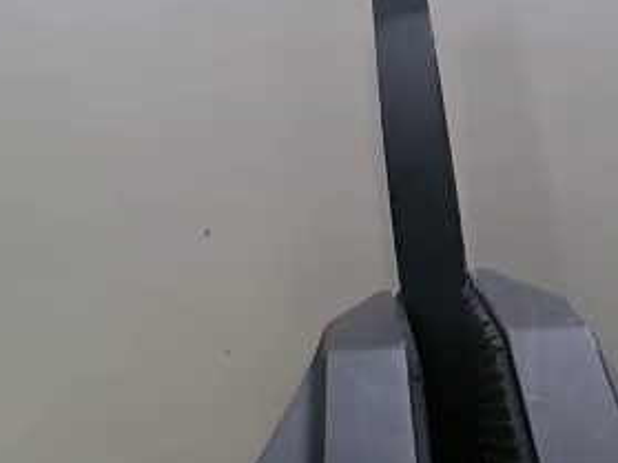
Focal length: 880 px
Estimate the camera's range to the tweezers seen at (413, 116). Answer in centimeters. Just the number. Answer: 11.3
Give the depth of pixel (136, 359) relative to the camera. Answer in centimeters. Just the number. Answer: 11.5
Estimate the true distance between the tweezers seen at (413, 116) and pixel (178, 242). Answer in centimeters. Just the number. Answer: 3.9
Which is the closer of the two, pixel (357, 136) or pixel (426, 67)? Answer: pixel (426, 67)
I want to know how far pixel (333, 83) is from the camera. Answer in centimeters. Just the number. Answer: 14.8
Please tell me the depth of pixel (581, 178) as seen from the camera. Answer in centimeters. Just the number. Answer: 12.7
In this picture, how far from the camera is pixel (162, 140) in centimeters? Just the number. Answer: 14.4
